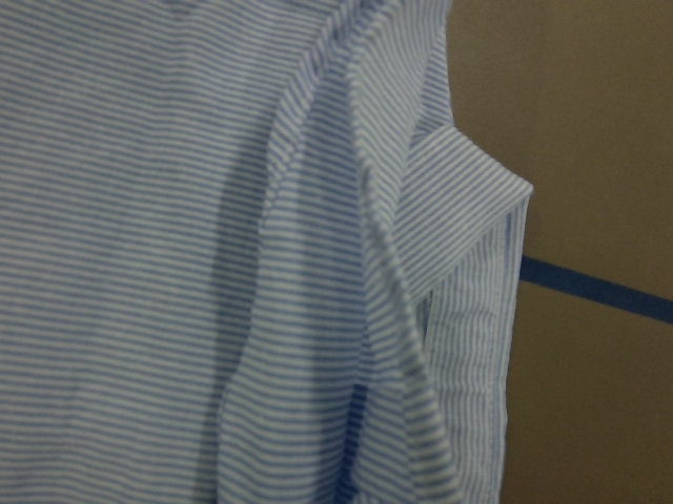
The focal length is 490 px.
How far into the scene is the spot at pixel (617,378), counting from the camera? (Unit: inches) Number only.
7.9
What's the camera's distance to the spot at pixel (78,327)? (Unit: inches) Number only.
5.5
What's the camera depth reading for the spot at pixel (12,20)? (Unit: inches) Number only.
5.6
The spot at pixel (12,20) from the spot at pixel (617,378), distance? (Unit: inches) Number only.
9.9
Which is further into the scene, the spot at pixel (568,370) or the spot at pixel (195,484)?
spot at pixel (568,370)
